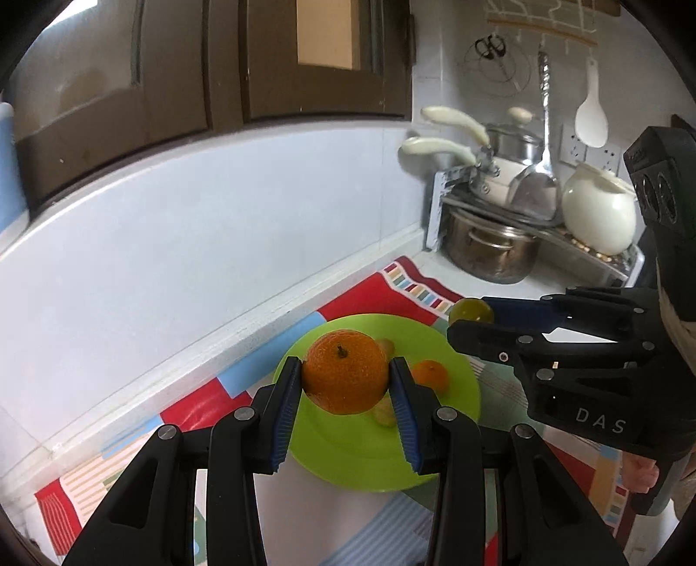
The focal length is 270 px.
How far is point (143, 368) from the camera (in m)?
0.213
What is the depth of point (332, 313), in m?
0.354
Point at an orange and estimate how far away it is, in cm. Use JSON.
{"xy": [344, 368], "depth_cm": 9.9}
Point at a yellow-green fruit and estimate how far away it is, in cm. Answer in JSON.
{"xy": [467, 309], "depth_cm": 14.1}
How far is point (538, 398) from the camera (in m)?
0.066
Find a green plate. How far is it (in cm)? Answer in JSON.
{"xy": [351, 453], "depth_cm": 21.4}
